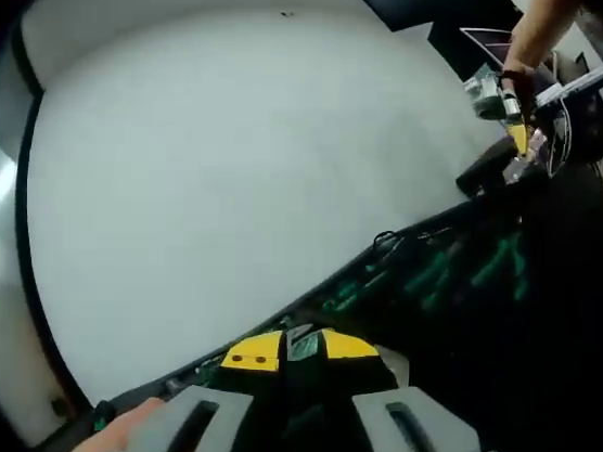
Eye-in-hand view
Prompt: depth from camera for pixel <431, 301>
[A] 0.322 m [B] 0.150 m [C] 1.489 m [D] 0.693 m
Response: B

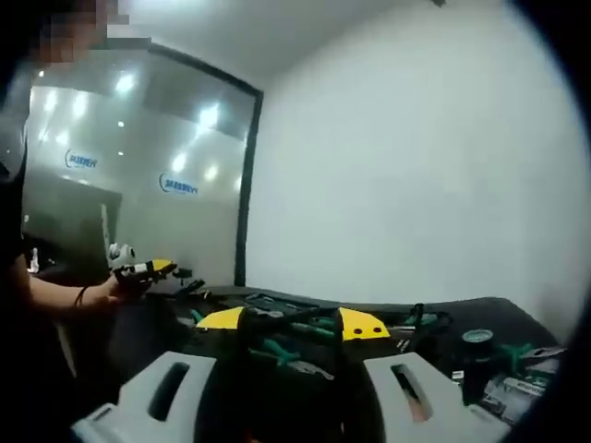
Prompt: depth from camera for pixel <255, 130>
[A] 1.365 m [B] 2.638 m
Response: A

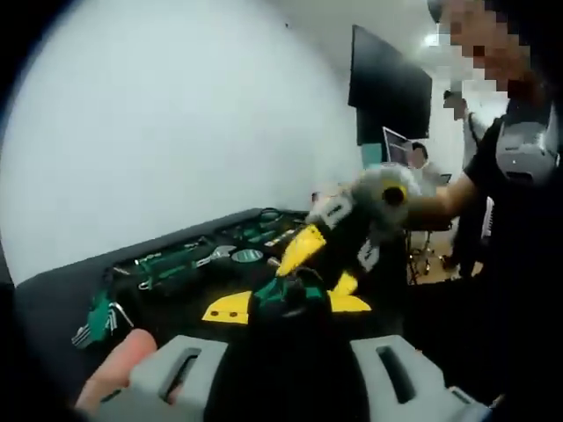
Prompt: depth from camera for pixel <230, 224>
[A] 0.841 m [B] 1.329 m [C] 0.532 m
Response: C

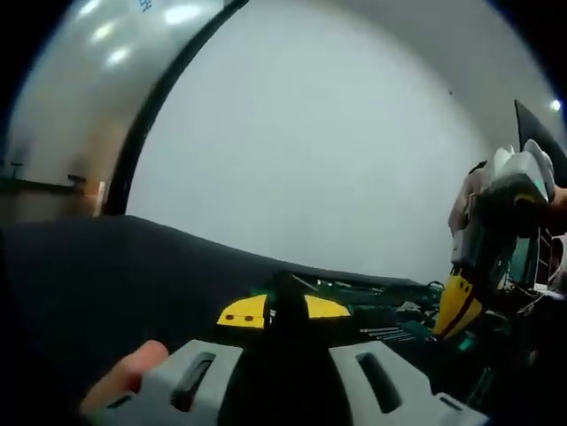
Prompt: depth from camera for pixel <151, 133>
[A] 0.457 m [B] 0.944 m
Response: A

